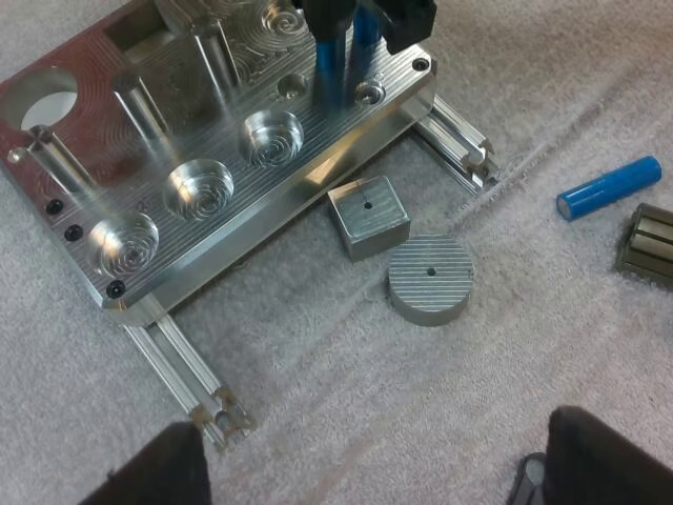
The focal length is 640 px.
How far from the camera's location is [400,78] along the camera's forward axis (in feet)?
1.29

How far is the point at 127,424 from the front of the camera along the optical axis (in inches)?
14.89

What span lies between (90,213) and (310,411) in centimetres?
17.1

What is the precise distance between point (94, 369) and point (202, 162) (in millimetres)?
143

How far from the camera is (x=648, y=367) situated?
37.1 centimetres

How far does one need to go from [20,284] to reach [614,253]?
379mm

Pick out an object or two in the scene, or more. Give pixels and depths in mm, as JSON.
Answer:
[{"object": "square block", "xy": [365, 216], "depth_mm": 390}, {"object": "round disc", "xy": [430, 278], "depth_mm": 372}]

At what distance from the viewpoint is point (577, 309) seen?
38.7 centimetres

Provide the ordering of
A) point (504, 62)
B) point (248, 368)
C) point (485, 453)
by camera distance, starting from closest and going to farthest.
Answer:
point (485, 453) < point (248, 368) < point (504, 62)

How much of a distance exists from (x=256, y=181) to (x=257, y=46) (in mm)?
98

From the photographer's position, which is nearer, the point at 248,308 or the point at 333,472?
the point at 333,472

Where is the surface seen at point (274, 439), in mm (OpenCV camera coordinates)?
(-43, 100, 368)

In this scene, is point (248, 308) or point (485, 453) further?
point (248, 308)

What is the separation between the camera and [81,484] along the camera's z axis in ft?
1.20

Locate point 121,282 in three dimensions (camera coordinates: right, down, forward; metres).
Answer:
(-0.125, 0.010, 0.352)

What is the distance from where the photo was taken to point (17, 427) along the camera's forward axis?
38.2 centimetres

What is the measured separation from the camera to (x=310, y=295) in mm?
403

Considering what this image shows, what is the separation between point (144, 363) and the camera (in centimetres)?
39.3
